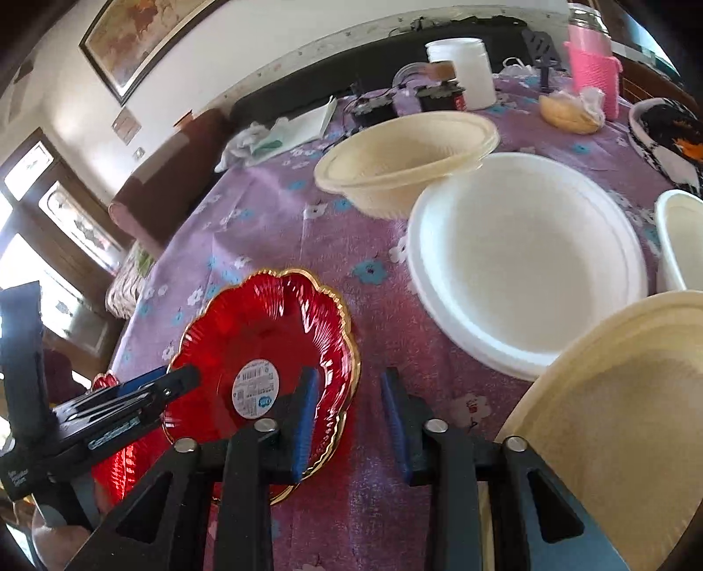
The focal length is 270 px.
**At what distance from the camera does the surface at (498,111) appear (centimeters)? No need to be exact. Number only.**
25

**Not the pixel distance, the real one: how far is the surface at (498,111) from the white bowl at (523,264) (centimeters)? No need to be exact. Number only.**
27

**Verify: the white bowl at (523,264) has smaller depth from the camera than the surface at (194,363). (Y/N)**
Y.

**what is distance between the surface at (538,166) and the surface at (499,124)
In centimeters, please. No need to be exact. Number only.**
18

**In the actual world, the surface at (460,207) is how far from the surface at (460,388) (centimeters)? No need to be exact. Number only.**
10

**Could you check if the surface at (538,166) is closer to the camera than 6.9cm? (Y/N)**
N.

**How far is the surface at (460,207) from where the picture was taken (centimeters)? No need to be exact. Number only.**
14

